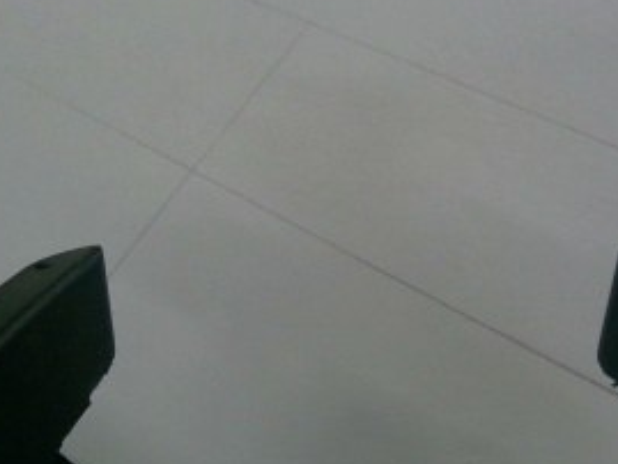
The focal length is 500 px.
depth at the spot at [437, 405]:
164 mm
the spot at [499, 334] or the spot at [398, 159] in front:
the spot at [499, 334]
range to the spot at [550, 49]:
224 mm
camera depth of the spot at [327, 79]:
223 mm
